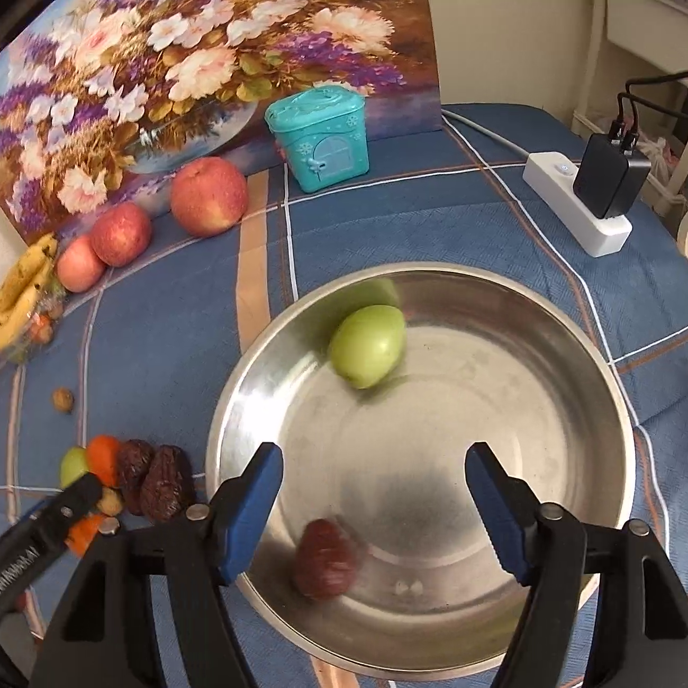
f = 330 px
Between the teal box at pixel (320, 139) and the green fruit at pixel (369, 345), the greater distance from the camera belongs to the teal box.
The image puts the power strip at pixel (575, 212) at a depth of 210 mm.
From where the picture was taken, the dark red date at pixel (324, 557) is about 127 mm away.
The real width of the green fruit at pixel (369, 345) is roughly 51 mm.
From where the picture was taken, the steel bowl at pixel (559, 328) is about 164 mm away.
